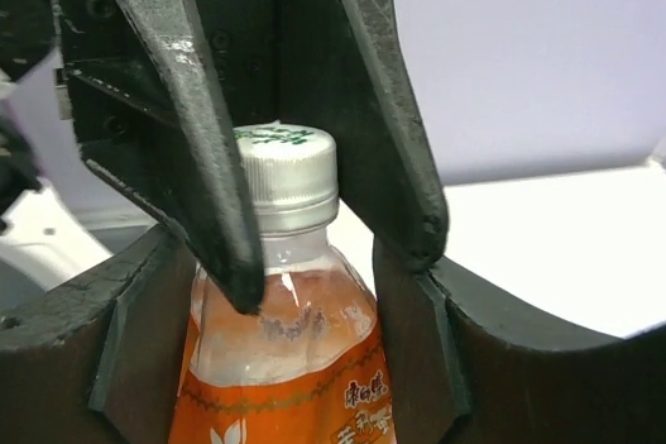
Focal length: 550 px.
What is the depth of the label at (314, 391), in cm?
11.9
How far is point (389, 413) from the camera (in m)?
0.120
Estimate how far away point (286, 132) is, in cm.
12.1
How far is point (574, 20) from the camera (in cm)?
67.9
